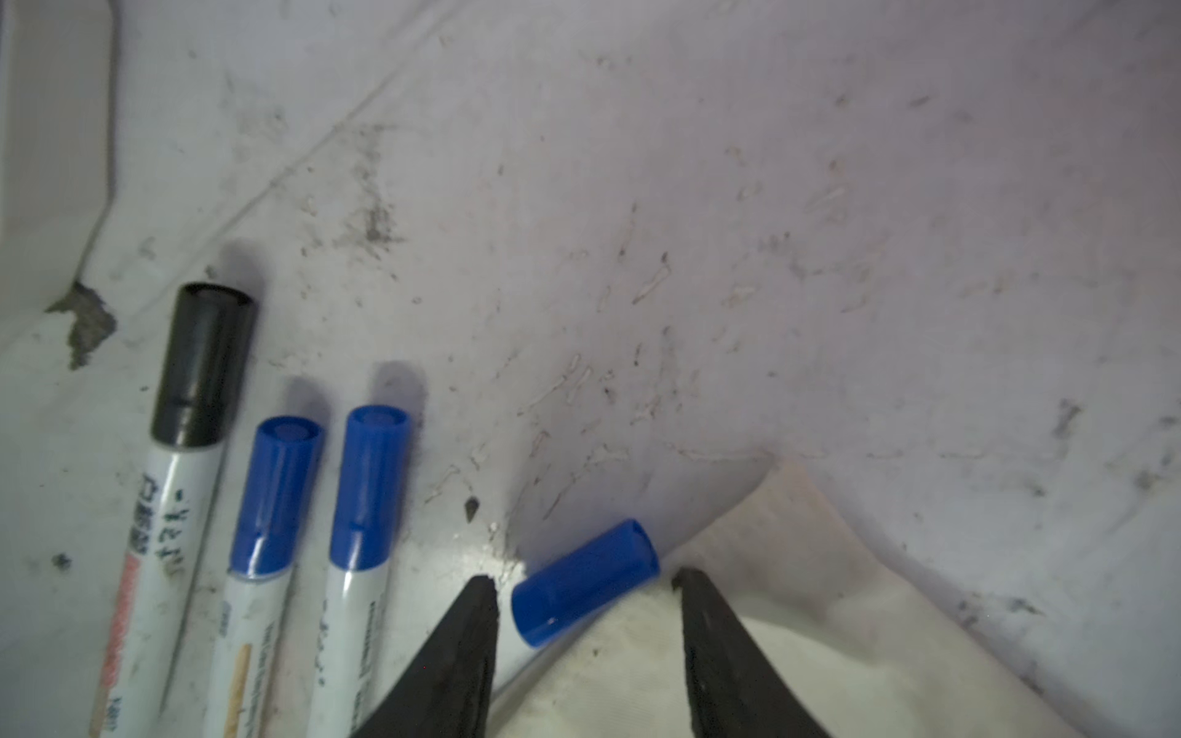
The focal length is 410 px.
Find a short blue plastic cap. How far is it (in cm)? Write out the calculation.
Location: (612, 564)
Endpoints: (515, 623), (650, 542)
Span in pixels = √((650 − 515)² + (623 − 542)²) = 157 px
Real span ≈ 3.6 cm
Distance from the camera = focal length × real span ÷ span in pixels = 410 × 3.6 ÷ 157 = 9.4 cm
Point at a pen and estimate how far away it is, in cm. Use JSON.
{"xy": [215, 311], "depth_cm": 8.9}
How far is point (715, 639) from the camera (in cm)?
7.1
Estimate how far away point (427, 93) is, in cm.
8.7
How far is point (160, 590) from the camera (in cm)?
10.6
